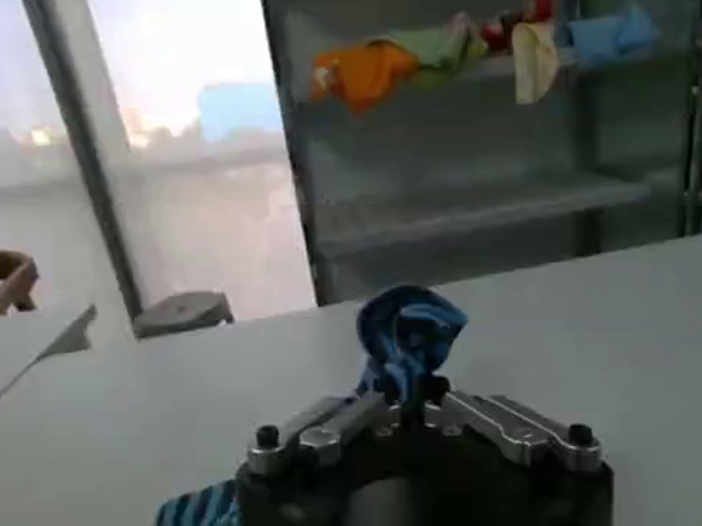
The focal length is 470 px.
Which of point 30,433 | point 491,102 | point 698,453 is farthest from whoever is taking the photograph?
point 491,102

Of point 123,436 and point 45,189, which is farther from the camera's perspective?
point 45,189

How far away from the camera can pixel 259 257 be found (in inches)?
68.36

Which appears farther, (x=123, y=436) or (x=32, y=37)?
(x=32, y=37)

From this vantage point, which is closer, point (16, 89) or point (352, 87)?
point (352, 87)

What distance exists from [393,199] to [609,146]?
72.5 centimetres

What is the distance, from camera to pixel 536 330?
48.2 cm

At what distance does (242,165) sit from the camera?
1634mm

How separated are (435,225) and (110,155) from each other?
44.63 inches

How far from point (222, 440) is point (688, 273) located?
0.556 m

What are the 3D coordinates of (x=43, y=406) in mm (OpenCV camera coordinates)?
(-314, 147, 498)

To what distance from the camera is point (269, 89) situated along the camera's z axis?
155.8cm

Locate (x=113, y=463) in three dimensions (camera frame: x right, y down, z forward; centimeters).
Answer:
(-19.3, 16.4, 39.3)

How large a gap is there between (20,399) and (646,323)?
2.164 ft

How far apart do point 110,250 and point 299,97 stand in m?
1.022

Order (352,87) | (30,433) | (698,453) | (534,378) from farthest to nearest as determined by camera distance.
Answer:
(352,87)
(30,433)
(534,378)
(698,453)

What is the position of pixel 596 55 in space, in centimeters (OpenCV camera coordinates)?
(58.9, -49.8, 109.2)

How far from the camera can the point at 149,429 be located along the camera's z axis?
1.410ft

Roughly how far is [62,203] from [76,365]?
1.307 metres

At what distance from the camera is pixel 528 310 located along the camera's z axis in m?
0.525

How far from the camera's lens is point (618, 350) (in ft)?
1.386

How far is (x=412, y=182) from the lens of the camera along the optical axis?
151.0 cm

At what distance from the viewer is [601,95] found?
1.415 metres
